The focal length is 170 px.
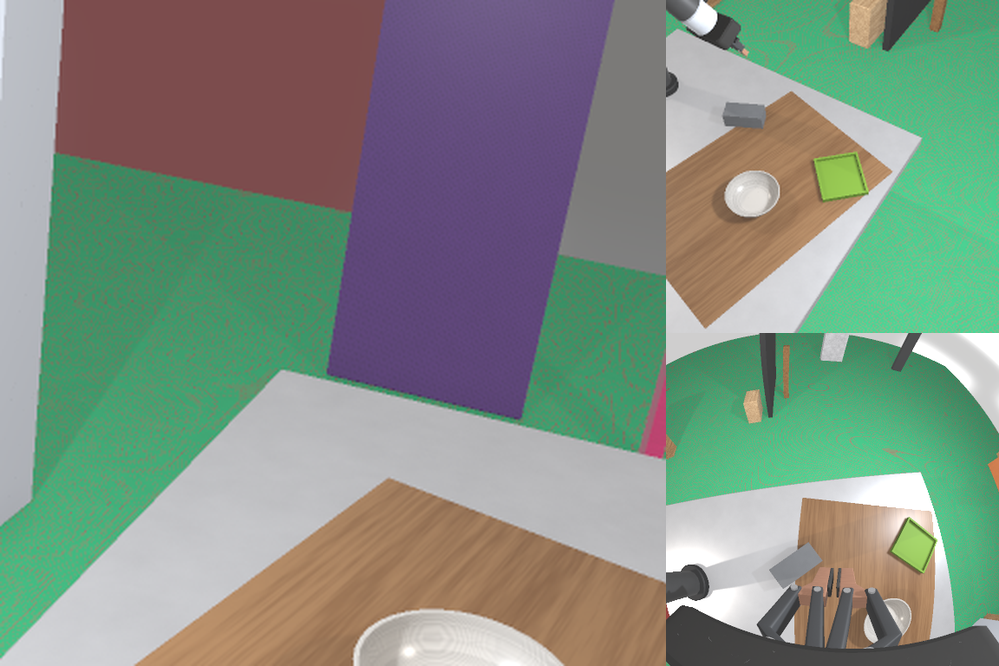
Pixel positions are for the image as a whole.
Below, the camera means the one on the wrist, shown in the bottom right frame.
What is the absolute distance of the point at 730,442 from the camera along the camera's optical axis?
3.817 feet

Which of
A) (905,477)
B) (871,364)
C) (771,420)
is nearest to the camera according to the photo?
(905,477)

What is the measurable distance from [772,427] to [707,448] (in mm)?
611

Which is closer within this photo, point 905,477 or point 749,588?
point 749,588

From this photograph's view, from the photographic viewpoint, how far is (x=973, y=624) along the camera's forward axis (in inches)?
36.34

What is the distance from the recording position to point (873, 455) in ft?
4.349

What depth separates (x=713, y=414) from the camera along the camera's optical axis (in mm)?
1237

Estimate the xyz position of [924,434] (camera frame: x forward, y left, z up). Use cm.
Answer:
(156.6, -100.8, 73.4)

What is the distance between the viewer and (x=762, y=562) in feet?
1.096

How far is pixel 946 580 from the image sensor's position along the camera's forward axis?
0.379m

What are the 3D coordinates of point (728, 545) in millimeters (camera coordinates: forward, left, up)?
(331, 244, -106)

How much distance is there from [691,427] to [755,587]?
1758 millimetres

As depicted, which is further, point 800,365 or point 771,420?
point 800,365

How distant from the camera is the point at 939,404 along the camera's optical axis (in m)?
1.944

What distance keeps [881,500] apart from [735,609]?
45.8 centimetres

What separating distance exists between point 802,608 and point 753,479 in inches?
39.59

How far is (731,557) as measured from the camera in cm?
32.4
